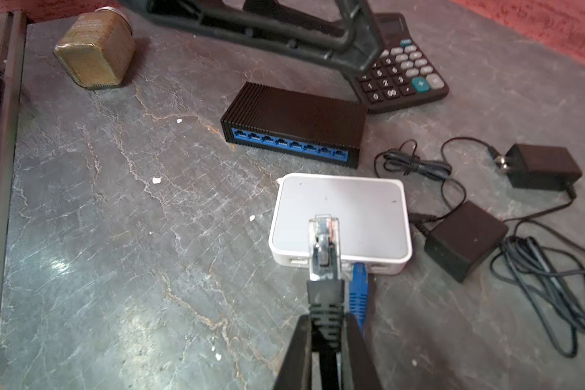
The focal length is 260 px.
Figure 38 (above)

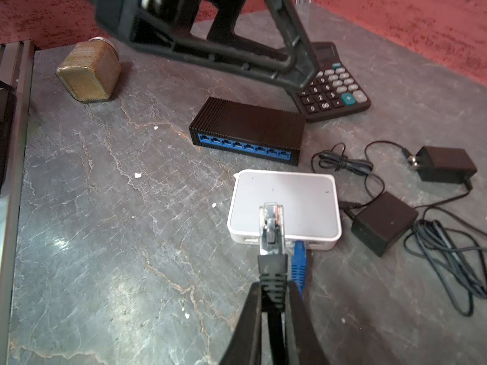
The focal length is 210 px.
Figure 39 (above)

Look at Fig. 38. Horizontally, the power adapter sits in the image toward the right.
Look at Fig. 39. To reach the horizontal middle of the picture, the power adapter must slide left.
